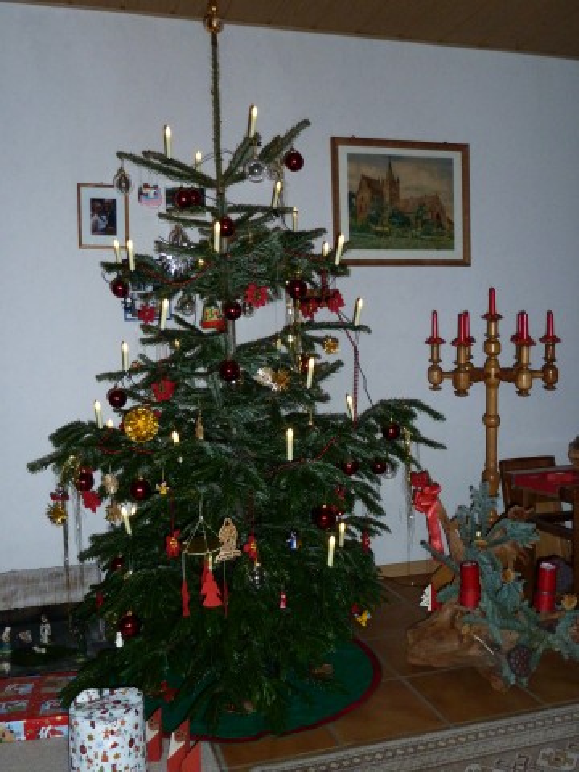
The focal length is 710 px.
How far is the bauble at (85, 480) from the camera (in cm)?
227.0
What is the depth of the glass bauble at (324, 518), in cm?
190.0
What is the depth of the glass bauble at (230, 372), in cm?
213.0
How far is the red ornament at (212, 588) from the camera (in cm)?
188.0
